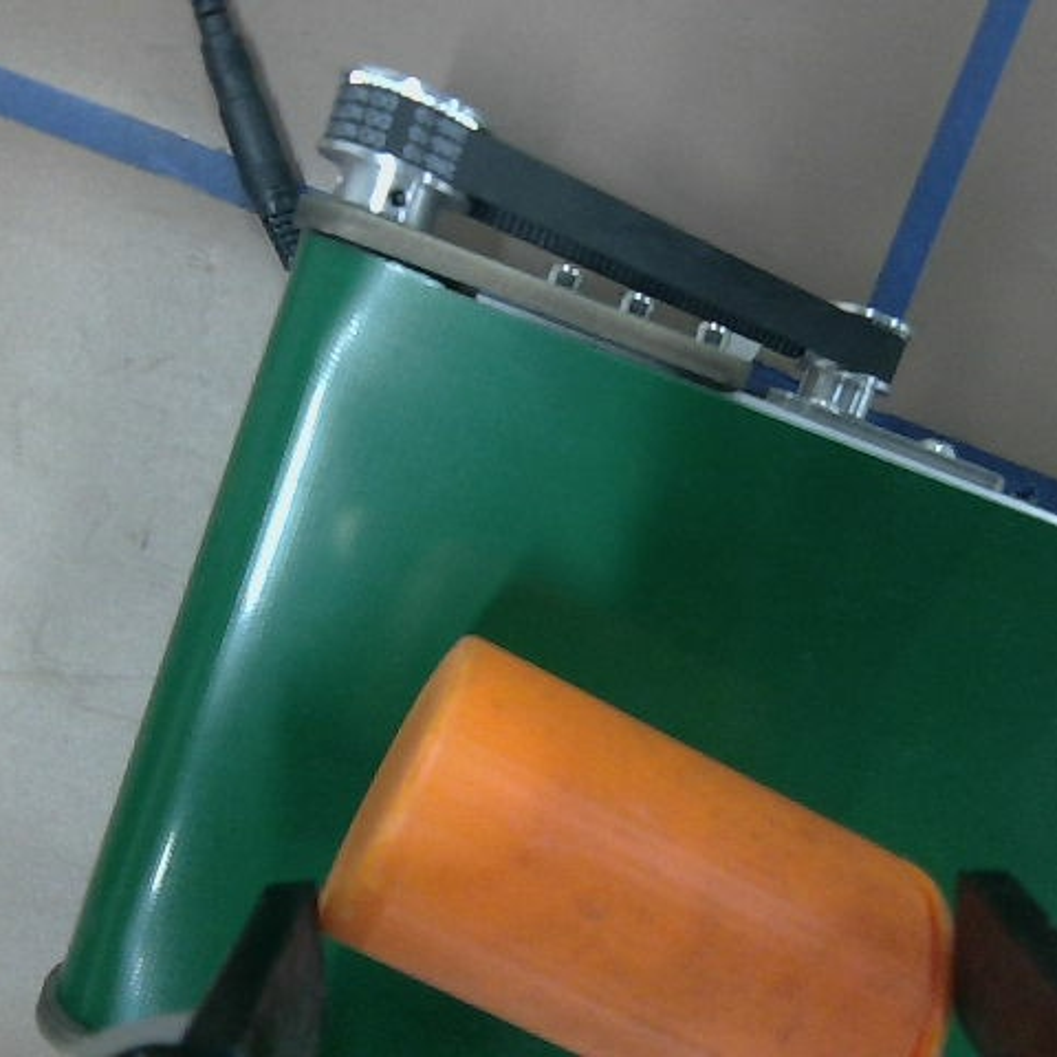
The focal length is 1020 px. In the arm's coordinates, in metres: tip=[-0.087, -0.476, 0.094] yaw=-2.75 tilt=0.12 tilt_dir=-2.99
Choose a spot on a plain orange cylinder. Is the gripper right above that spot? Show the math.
Plain orange cylinder: at (547, 859)
Where the gripper would land: (629, 898)
Error right in the image ≈ -0.014 m
Error up in the image ≈ 0.018 m
Image right, in the arm's axes = (cos(yaw), sin(yaw)) = (cos(-2.75), sin(-2.75)) = (-0.924, -0.382)
Image up, in the arm's axes = (-sin(yaw), cos(yaw)) = (0.382, -0.924)
Move = error right * image right + error up * image up = -0.014 * (-0.924, -0.382) + 0.018 * (0.382, -0.924) = (0.020, -0.011) m
Goal = tip + move = (-0.087, -0.476) + (0.020, -0.011) = (-0.067, -0.487) m
Length of the move = sqrt(0.020^2 + (-0.011)^2) = 0.023 m
Lined up (within 0.02 m)? 0.023 >= 0.02, so no
